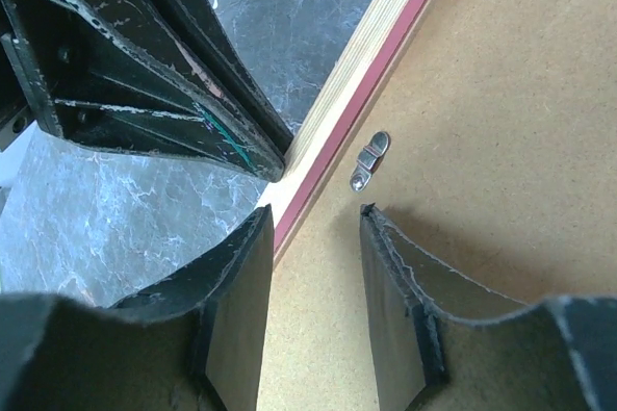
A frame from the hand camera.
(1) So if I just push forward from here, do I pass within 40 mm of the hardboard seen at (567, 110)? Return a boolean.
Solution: false
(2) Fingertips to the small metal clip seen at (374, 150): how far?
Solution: Close to 3.1 cm.
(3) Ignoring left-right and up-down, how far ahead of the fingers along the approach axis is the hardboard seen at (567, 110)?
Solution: 0.5 cm.
